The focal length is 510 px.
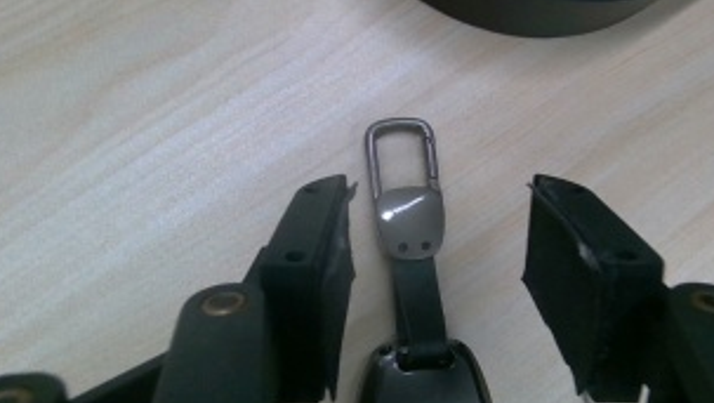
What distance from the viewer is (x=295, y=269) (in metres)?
0.074

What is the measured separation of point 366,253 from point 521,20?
8.6 centimetres

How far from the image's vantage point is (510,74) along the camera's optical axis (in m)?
0.163

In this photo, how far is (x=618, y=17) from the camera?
0.521 feet

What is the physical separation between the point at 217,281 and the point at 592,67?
13.8cm

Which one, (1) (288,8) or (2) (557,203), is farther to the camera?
(1) (288,8)

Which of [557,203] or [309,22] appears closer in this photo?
[557,203]

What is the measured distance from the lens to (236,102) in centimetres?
15.3

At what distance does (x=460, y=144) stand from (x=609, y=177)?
0.052 metres

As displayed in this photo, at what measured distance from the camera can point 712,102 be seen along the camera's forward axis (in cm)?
17.1

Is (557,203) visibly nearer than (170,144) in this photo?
Yes

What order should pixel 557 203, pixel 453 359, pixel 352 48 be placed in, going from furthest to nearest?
pixel 352 48, pixel 453 359, pixel 557 203

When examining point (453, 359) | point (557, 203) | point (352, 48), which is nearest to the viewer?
point (557, 203)

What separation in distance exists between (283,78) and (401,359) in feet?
0.288

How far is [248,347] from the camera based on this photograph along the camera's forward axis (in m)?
0.063

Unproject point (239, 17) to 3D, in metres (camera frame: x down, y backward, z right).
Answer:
(-0.055, -0.155, -0.035)

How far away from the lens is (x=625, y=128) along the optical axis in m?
0.166

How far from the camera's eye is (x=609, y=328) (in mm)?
73

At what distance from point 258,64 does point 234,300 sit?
0.100 metres

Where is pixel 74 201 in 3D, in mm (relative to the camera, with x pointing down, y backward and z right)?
(0, -147, -78)

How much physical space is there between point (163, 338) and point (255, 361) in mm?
99

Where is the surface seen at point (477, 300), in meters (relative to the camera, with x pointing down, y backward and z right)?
(0.031, -0.158, 0.037)

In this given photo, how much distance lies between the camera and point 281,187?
0.153 meters
